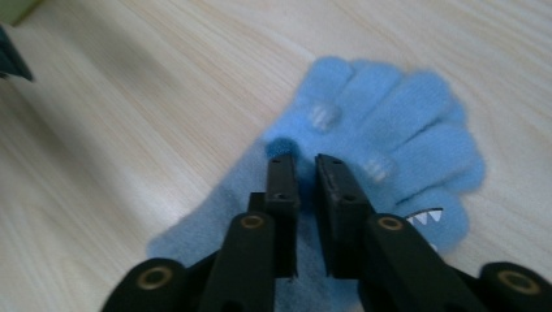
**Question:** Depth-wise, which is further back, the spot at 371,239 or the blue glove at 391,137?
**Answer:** blue glove at 391,137

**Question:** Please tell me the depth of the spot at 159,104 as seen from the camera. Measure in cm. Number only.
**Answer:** 15.2

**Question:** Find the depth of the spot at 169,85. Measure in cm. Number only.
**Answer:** 15.4

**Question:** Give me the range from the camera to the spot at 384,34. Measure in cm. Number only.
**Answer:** 13.8

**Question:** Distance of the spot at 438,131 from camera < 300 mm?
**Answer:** yep

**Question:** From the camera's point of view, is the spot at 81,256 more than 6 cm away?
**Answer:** yep

